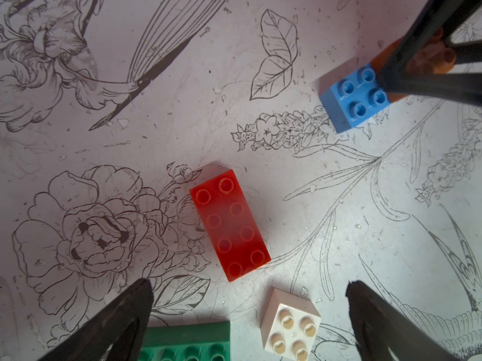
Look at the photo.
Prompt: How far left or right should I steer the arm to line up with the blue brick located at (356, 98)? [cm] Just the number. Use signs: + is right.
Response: 7.2

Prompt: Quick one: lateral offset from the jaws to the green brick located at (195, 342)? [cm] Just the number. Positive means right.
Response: -3.8

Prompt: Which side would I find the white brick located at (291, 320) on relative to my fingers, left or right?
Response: right

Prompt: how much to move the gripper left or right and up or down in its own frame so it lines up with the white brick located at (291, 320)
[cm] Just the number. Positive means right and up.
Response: (2.7, -5.5)

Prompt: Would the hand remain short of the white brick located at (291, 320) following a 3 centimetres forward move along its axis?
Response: no

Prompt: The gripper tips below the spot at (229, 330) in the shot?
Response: no

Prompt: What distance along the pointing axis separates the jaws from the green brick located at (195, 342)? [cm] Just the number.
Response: 1.2

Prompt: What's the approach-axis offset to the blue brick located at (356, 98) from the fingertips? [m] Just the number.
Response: 0.084

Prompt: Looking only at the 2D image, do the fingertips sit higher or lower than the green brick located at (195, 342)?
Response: higher

